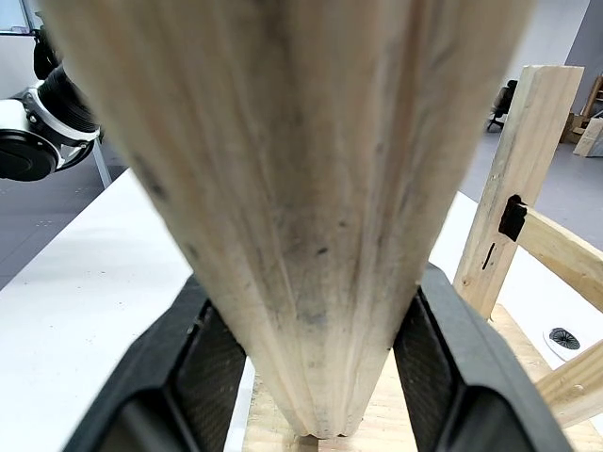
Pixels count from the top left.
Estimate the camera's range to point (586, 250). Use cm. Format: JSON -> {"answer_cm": 15.4}
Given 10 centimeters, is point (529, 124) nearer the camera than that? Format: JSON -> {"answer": false}
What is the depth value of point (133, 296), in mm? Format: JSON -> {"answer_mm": 297}
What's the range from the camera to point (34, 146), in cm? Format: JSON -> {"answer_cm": 29.6}
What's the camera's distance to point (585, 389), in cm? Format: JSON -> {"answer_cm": 14.3}
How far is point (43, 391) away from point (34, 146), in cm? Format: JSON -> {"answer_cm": 24.4}
